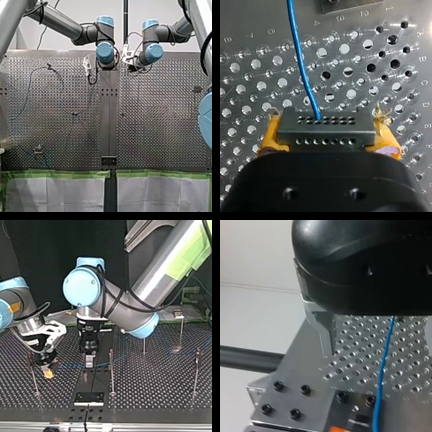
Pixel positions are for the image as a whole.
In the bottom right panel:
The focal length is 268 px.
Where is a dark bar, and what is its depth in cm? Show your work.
Pixel: (220, 354)
Opposite edges: (225, 367), (227, 346)
Span in the image = sqrt((227 - 225)^2 + (367 - 346)^2) = 21 px
True span ≈ 2.9 cm
Depth = focal length * true span / span in the image = 268 * 2.9 / 21 = 37.0 cm
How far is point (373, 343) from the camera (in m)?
0.355
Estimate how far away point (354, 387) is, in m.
0.299
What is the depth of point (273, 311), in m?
1.544
